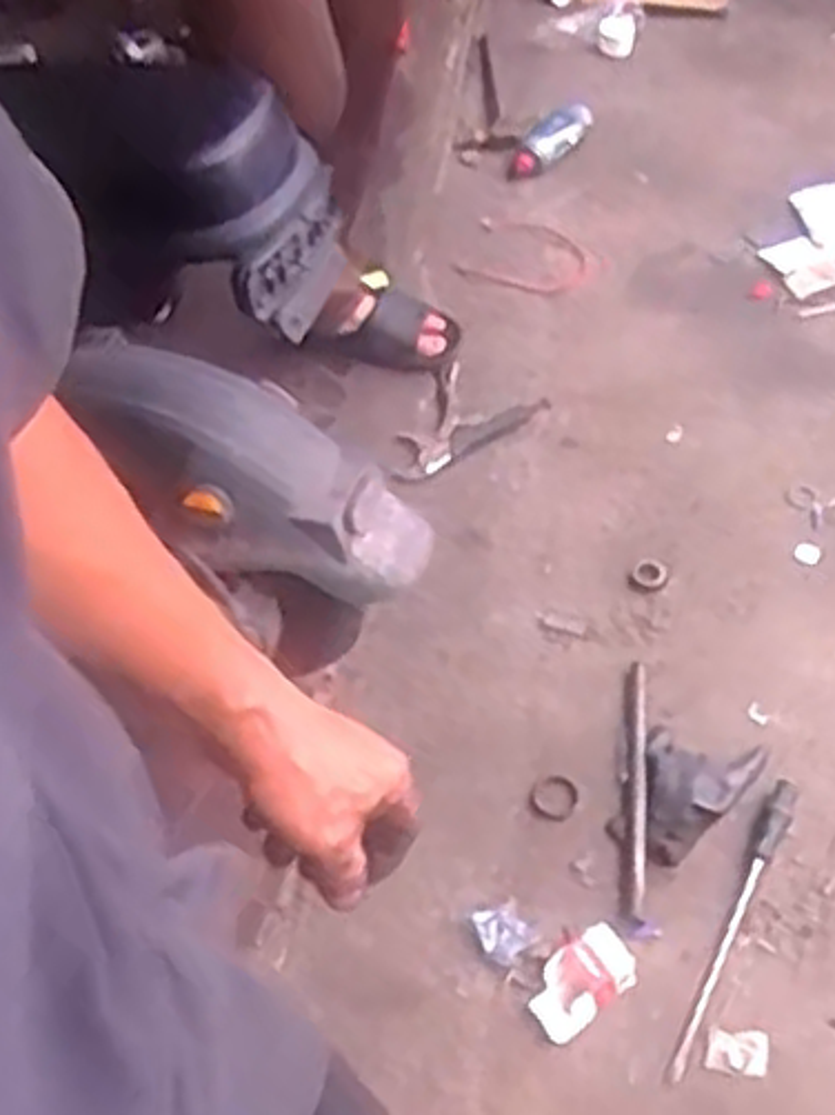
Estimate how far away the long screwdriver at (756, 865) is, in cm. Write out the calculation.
Opposite edges: (792, 781), (666, 1079)
Actual size parallel to the image plane ≈ 32.9 cm
Size in pixels = sqrt((792 - 666)^2 + (1079 - 781)^2) = 324 px
Focal length ≈ 1380 px
Distance = focal length * actual size / size in pixels = 1380 * 32.9 / 324 = 140.1 cm
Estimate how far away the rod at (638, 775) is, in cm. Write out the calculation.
Opposite edges: (637, 662), (637, 922)
Actual size parallel to the image plane ≈ 28.7 cm
Size in pixels = 922 - 662 = 260 px
Distance = focal length * actual size / size in pixels = 1380 * 28.7 / 260 = 152.3 cm
